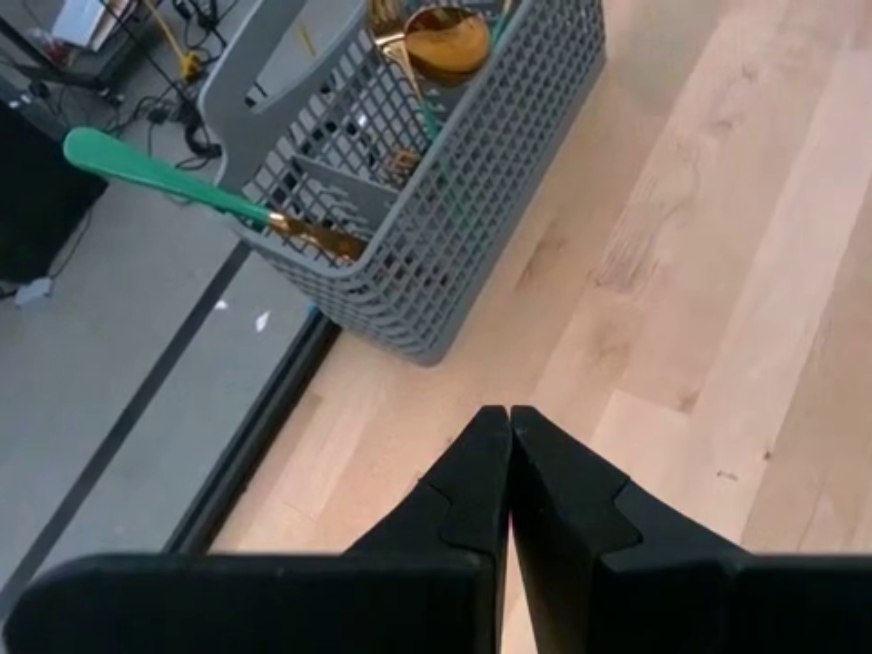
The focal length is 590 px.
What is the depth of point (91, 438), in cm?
164.2
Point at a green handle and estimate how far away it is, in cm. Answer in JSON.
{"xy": [99, 153], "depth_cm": 28.2}
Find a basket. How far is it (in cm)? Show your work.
Pixel: (317, 144)
Edge pixels: (234, 36), (530, 196)
Size in the image = √((530 − 234)² + (196 − 36)²) = 336 px
Physical size ≈ 22.3 cm
Depth = focal length × physical size / size in the image = 590 × 22.3 / 336 = 39.2 cm
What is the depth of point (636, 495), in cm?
7.0
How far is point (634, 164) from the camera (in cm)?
43.8
